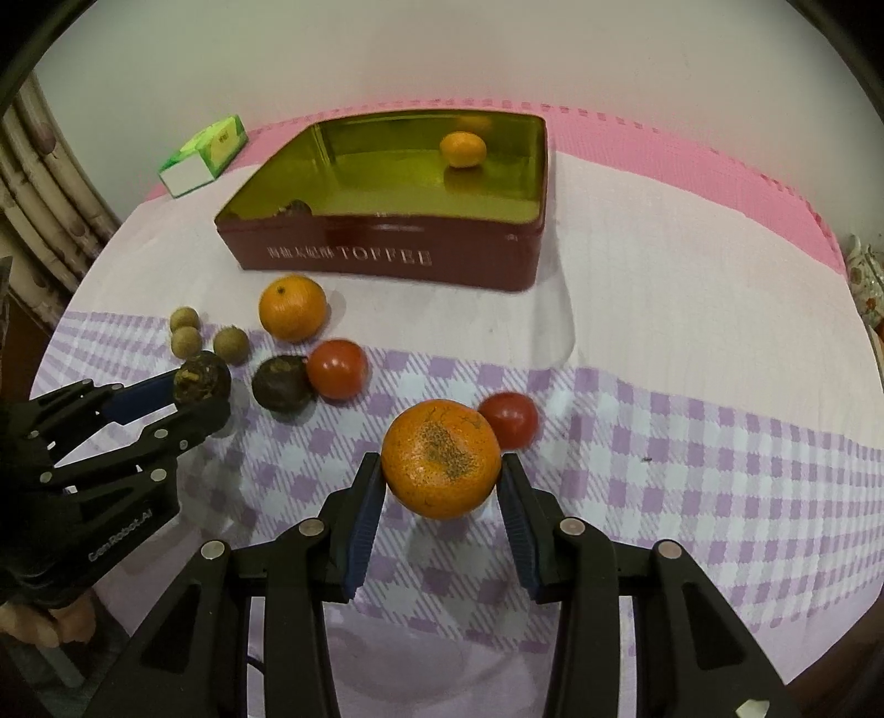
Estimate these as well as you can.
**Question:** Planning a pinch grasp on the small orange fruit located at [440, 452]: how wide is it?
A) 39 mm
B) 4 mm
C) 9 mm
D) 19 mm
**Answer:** A

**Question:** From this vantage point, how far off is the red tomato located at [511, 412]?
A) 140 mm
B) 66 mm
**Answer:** A

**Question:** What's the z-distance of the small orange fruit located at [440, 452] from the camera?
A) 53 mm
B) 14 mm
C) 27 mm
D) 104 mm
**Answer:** D

